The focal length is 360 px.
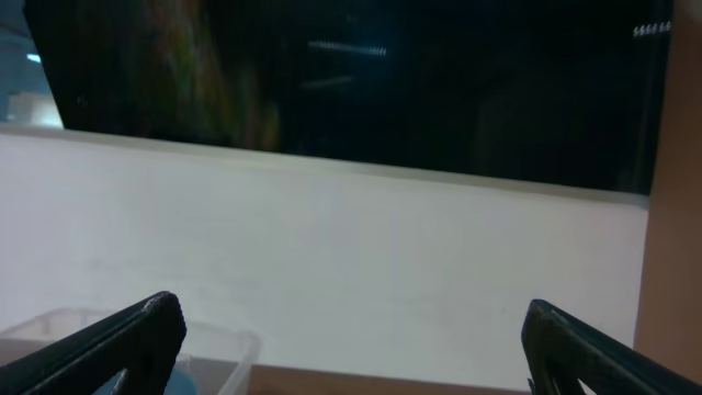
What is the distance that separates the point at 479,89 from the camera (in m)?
0.633

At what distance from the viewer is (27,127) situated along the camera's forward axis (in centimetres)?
63.1

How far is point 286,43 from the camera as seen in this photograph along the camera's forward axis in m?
0.629

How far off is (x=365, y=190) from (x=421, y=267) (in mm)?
171

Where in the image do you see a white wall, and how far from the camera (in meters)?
(351, 241), 0.635 meters

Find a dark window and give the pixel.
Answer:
(351, 76)

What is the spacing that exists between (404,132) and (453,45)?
177 millimetres

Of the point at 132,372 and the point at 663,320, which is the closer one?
the point at 132,372

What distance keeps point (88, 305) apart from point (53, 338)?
226 mm

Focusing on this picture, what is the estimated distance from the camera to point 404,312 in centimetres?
64.2

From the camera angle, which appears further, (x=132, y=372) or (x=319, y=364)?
(x=319, y=364)

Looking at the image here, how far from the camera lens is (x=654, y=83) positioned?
0.632 m

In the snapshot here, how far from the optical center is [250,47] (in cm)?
62.9

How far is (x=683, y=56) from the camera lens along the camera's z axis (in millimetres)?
596

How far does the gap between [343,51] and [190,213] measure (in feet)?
1.286

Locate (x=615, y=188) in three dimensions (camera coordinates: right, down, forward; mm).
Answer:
(486, -14, 639)

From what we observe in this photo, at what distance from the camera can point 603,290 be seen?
64.5 centimetres

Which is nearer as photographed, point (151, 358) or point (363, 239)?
point (151, 358)

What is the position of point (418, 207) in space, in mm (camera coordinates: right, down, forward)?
(126, 21, 637)
